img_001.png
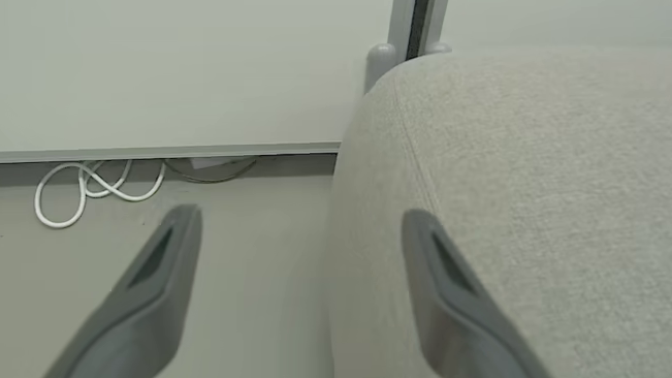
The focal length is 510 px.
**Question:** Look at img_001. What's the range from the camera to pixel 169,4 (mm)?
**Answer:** about 618 mm

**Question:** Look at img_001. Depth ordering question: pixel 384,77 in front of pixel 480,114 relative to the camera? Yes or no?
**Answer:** no

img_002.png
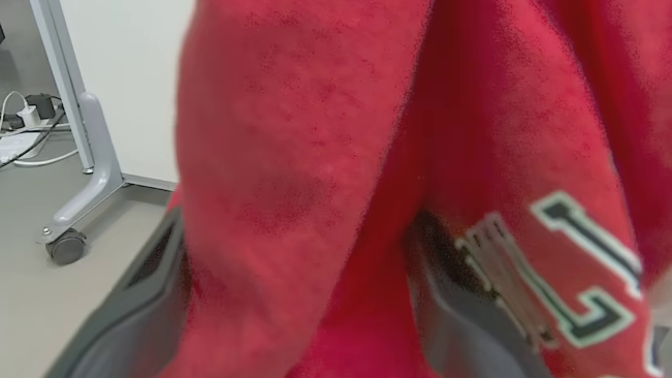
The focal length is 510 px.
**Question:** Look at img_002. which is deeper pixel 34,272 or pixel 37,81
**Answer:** pixel 37,81

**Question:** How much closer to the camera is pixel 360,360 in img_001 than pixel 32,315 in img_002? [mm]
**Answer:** 442 mm

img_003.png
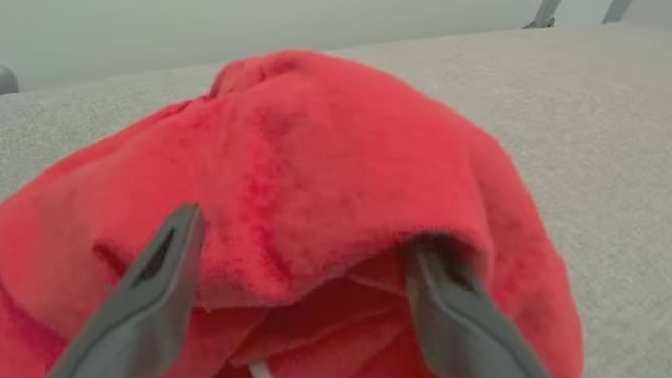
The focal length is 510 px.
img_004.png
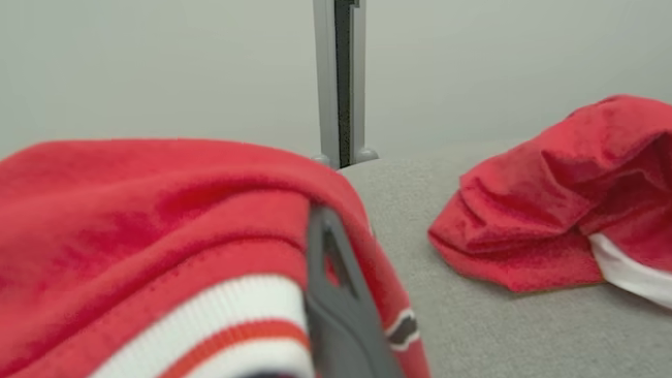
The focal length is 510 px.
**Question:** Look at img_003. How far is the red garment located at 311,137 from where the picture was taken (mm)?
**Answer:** about 113 mm

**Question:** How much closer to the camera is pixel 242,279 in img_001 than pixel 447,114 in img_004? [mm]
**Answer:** 173 mm

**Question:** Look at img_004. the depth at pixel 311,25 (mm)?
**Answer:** about 714 mm

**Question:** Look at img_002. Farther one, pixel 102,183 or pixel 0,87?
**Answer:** pixel 0,87

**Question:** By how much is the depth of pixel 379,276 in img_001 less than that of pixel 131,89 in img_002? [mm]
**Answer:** 518 mm

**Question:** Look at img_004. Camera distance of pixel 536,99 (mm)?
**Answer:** about 851 mm

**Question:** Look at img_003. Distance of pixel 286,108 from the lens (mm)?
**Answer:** about 119 mm

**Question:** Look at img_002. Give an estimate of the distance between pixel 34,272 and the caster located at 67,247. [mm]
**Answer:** about 71 mm

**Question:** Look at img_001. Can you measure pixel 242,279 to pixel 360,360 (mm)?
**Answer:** about 385 mm

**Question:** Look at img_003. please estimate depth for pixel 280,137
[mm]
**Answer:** about 117 mm

